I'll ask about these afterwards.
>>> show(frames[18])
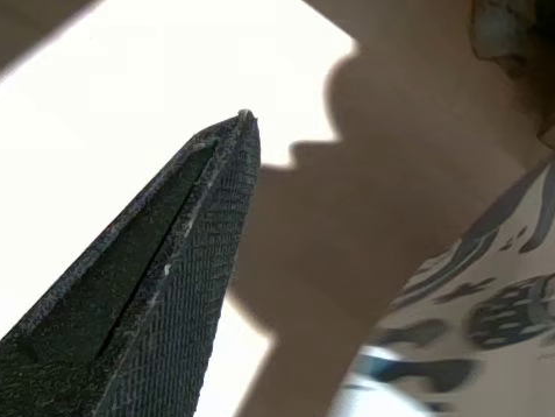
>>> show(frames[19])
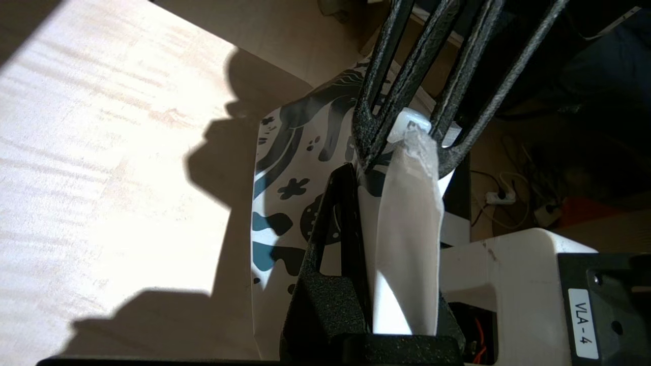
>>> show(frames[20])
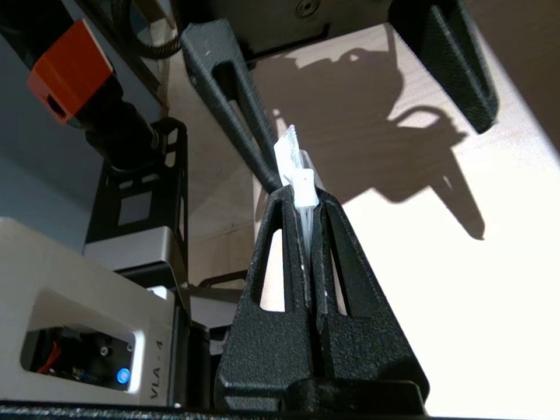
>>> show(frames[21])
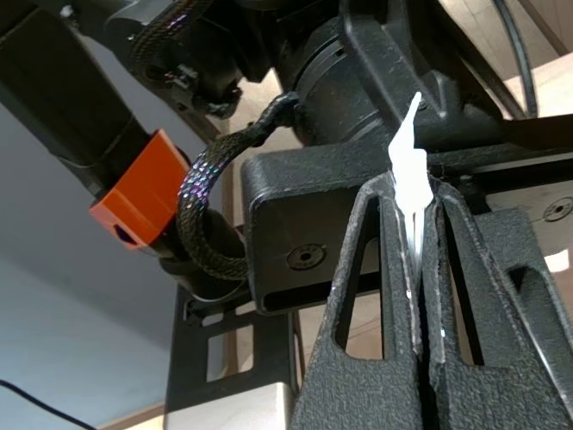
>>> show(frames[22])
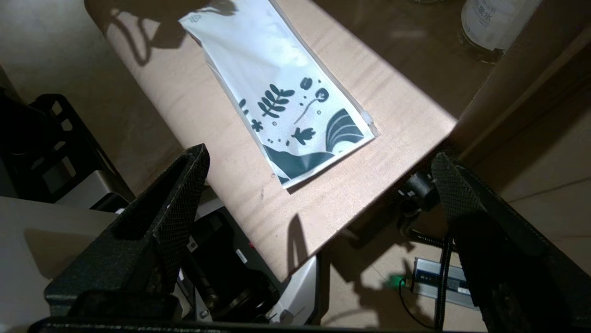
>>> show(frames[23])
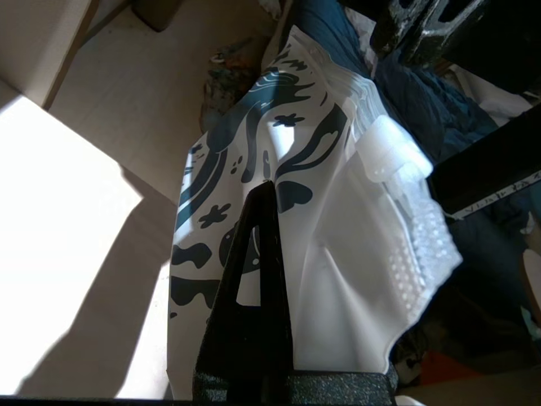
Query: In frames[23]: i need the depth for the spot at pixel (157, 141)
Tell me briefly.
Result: Roughly 53.6in.
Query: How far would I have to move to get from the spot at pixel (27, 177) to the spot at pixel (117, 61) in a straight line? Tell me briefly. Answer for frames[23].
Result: They're about 53.6in apart.
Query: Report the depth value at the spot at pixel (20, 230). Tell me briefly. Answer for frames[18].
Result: Roughly 9.1in from the viewpoint.
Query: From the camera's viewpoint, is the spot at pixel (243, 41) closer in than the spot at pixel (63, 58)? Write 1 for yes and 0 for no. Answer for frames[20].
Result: 1
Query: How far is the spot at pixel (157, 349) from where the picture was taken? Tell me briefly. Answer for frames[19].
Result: I'd estimate 7.0in.
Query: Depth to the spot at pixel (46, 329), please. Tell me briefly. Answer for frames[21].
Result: About 49.6in from the camera.
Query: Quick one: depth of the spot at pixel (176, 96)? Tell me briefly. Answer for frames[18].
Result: Somewhere near 10.9in.
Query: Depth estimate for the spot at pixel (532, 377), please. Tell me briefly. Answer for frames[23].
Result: 47.2in from the camera.
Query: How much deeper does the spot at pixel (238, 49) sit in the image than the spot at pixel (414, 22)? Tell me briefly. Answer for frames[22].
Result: Something like 1.8in.
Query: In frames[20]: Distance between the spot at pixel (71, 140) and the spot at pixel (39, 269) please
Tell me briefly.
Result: 35.3in
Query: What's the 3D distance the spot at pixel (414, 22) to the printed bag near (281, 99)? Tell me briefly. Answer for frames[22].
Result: Close to 5.7in.
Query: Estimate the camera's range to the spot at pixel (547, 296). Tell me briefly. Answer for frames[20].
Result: Close to 7.4in.
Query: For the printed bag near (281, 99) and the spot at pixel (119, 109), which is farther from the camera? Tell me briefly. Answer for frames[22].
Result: The spot at pixel (119, 109) sits farther back.
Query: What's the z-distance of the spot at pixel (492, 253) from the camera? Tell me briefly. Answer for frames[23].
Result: It's roughly 61.6in from the lens.
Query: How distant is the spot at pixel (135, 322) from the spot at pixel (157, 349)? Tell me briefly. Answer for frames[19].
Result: 0.8in
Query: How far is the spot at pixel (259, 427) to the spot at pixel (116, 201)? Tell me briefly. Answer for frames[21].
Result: approx 10.0in
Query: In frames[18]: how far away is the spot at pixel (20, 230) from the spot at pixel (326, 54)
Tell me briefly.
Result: It's about 5.5in.
